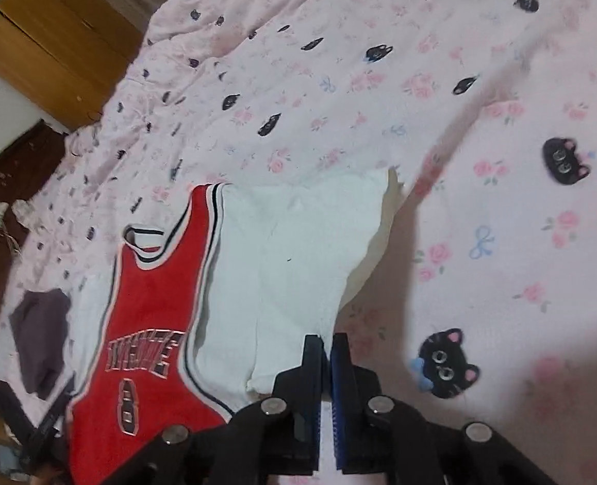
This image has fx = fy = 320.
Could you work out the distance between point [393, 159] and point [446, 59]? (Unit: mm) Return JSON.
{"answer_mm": 110}
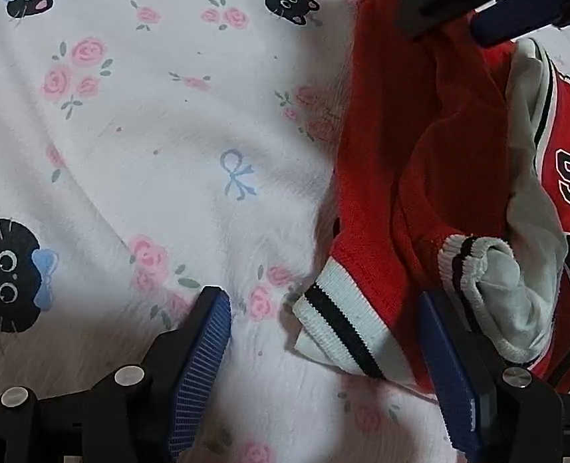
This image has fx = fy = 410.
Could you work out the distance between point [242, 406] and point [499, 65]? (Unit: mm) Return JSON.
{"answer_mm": 191}
